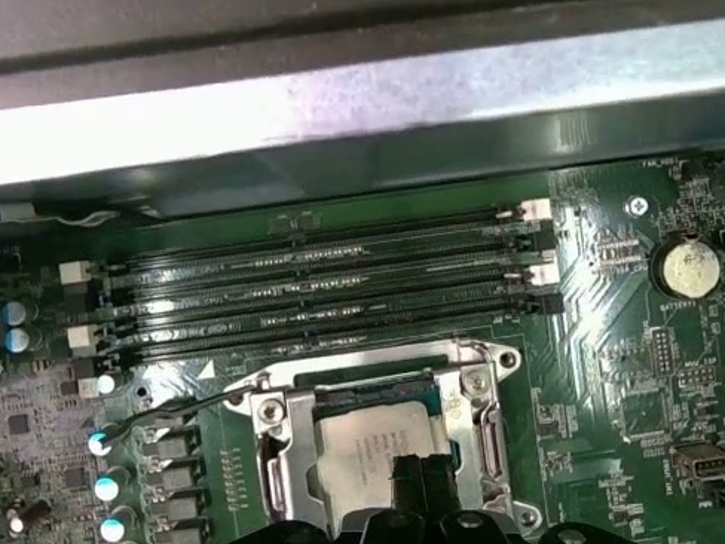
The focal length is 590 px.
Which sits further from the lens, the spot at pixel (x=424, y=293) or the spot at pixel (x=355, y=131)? the spot at pixel (x=424, y=293)
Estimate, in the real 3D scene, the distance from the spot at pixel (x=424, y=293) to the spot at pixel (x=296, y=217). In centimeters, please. approx 5.1 centimetres
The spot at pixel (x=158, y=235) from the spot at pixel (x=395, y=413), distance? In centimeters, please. It comes to 10.2 centimetres.
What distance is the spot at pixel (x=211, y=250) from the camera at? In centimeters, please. I'd estimate 20.4 centimetres.
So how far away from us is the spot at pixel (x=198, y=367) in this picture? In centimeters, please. The spot at pixel (x=198, y=367) sits about 20.7 centimetres away.
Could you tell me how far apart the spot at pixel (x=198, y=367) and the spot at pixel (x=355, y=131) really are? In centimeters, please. approx 16.9 centimetres
